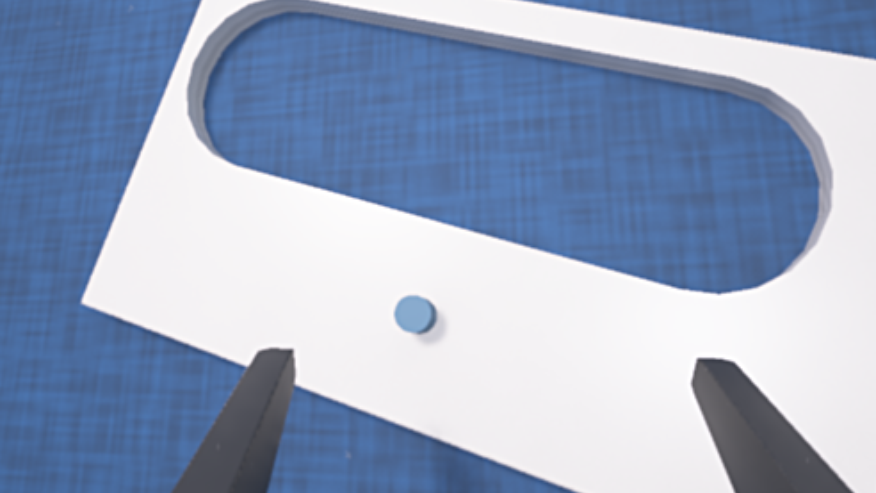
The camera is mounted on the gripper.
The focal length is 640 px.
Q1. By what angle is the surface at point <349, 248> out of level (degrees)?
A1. 0

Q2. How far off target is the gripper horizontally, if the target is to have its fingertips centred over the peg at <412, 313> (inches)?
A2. 1

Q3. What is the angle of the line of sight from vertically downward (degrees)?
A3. 16

